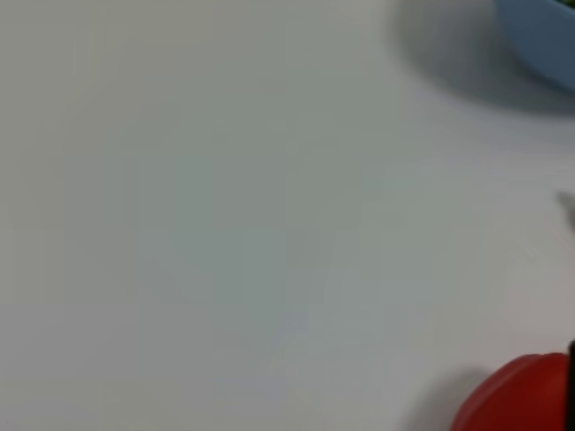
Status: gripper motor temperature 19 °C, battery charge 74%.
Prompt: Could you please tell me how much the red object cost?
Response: Can't tell from the photo.

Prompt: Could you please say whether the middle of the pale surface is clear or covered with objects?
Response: The middle of the surface is clear.

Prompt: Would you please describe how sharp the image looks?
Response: The image looks rather soft and slightly blurry.

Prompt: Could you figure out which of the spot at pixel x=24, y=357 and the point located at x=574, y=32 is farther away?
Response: The point located at x=574, y=32

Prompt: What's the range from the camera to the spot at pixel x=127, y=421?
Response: Approx. 36 cm

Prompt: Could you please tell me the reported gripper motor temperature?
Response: 19 °C

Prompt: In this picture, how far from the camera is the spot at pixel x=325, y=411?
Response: Approx. 36 cm

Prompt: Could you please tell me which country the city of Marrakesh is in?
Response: Morocco

